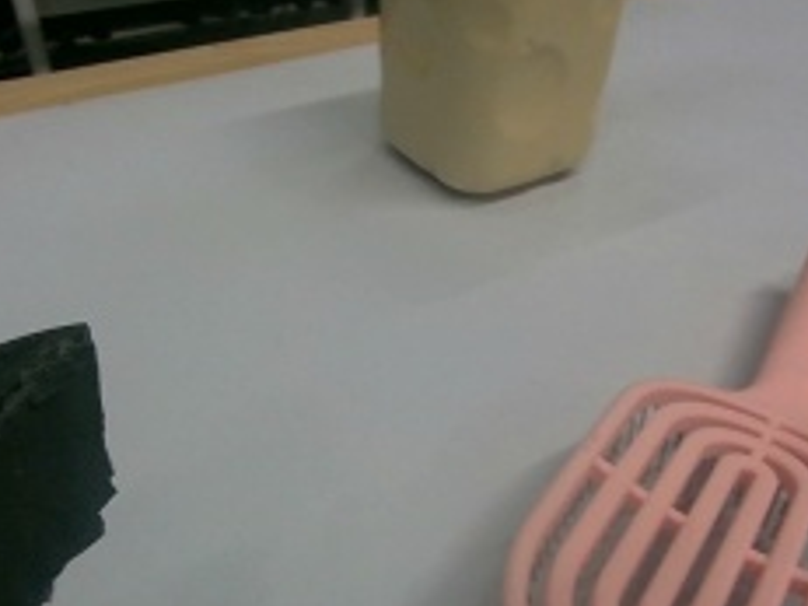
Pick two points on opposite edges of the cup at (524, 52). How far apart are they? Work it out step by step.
Real size ≈ 9.9 cm
Edge pixels: (379, 52), (610, 52)
Size in the image = 610 - 379 = 231 px
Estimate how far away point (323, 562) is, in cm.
19.8
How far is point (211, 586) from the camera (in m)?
0.19
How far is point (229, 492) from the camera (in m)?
0.21
